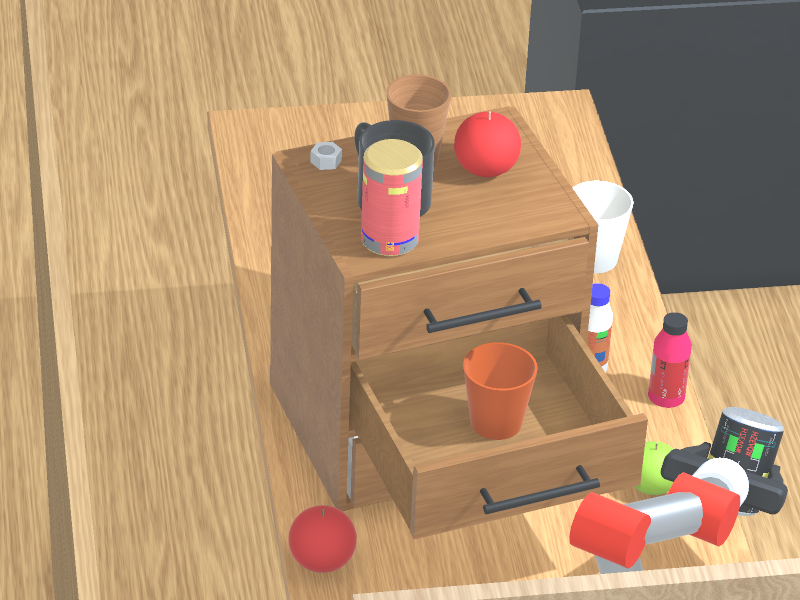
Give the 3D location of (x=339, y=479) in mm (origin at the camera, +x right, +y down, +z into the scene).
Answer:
(-72, 213, 3439)

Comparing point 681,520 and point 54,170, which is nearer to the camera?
point 681,520

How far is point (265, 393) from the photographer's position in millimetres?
3638

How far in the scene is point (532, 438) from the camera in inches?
133.59

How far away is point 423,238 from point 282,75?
2.48 m

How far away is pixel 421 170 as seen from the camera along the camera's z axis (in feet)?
10.60

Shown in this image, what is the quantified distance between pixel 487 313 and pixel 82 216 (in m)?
2.18

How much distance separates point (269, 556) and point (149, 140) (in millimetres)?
1169

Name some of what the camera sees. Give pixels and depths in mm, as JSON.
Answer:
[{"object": "nut", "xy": [326, 155], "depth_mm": 3400}, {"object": "can", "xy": [391, 197], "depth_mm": 3224}]

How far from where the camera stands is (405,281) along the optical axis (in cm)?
326.9

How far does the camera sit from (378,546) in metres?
3.43

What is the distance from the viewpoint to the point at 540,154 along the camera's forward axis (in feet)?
11.30

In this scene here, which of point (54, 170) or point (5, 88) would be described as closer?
point (54, 170)

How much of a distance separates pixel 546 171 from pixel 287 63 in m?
2.41

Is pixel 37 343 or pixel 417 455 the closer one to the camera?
pixel 417 455

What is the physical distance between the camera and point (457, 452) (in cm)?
337.0

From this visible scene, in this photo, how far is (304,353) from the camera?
11.383ft

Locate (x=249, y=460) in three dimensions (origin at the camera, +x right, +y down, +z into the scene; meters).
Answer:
(-0.252, 0.269, 4.855)
